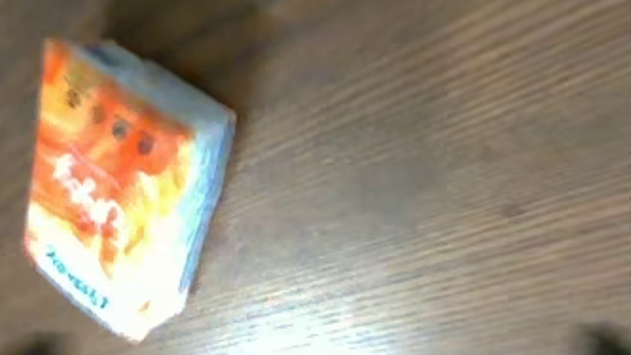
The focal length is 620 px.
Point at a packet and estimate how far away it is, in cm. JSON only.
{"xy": [133, 139], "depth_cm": 15.3}
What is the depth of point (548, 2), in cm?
12.8
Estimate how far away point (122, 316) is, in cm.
17.5
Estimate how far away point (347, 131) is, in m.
0.158
